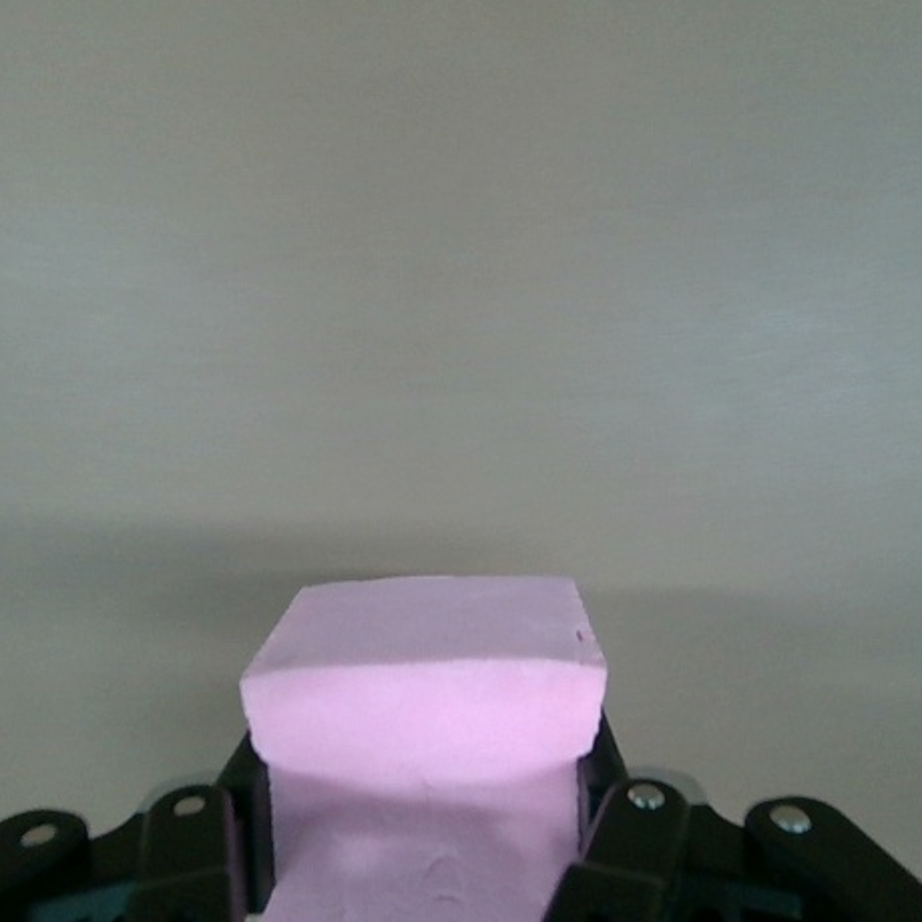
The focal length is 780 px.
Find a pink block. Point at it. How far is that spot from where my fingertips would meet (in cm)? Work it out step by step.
Where the fingertips would meet: at (433, 726), depth ≈ 16.4 cm
Pink block: at (424, 710), depth ≈ 12.8 cm
Forward = object depth - fingertip depth = 12.8 - 16.4 = -3.6 cm
Right of the fingertips ≈ 0.1 cm
Down from the fingertips ≈ -1.6 cm
Distance = sqrt(forward^2 + right^2 + down^2) = sqrt((-3.6)^2 + 0.1^2 + (-1.6)^2) = 3.9 cm
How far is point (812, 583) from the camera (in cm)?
26.4
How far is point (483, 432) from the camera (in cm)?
27.1
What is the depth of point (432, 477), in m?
0.271
